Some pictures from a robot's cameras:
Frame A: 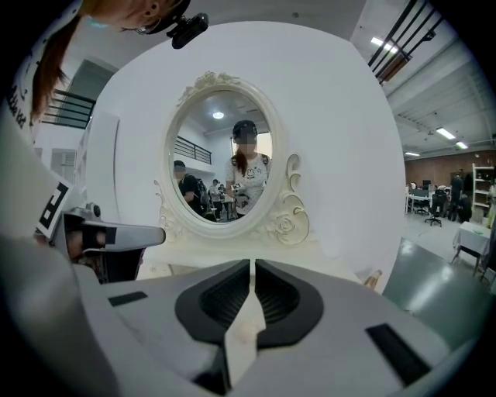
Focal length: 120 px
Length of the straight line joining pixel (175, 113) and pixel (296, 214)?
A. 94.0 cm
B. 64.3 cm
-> B
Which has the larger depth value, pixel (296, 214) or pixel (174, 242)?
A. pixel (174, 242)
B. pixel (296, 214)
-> A
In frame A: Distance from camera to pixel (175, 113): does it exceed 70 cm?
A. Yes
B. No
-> B
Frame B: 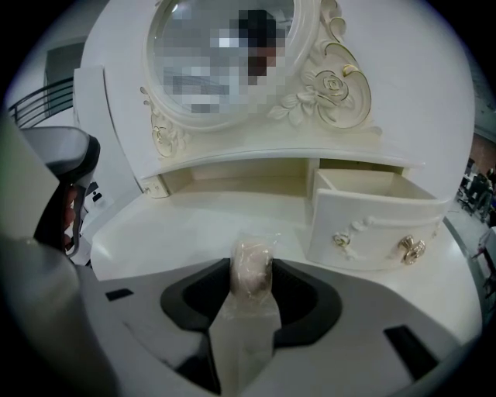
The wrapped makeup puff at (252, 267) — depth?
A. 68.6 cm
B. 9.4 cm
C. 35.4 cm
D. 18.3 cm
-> B
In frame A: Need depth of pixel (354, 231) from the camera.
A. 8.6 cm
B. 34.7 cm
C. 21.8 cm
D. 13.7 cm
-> B
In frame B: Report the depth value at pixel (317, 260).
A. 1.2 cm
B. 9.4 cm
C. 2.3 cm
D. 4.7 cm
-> B
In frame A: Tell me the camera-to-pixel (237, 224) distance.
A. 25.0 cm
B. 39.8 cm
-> B
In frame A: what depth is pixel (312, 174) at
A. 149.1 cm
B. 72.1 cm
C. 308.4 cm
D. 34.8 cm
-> D
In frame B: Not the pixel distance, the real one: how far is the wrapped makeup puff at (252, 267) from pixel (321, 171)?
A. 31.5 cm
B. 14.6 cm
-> B
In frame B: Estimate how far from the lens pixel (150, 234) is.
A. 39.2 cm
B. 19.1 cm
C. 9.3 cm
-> B
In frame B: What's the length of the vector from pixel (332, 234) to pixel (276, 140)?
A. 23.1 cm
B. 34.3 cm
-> A
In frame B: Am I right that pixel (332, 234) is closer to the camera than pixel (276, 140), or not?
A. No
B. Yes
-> B
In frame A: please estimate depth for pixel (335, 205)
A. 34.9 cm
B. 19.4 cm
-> A
